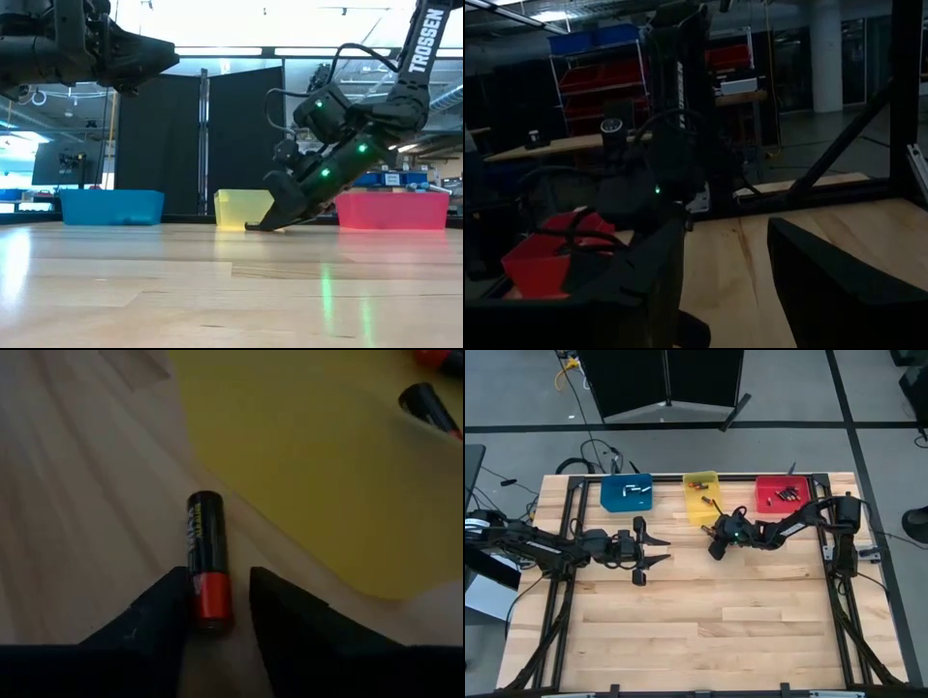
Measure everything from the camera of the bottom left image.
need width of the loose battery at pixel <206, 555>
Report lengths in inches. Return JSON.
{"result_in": 0.5}
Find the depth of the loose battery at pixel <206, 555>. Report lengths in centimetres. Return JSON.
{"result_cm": 10.1}
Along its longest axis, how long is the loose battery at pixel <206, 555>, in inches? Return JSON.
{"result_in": 2.0}
